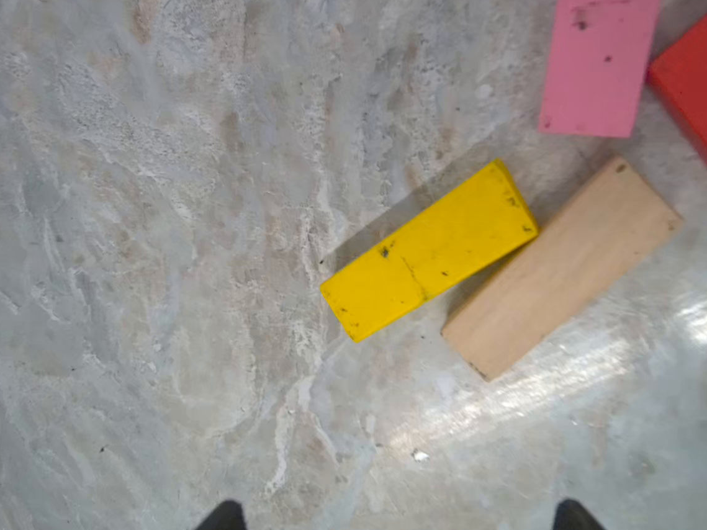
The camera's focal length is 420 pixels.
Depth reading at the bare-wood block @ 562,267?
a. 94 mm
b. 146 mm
b. 146 mm
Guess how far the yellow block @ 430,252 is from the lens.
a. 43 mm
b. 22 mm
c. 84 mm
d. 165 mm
d. 165 mm
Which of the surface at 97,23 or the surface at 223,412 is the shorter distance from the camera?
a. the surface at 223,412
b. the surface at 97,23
b. the surface at 97,23
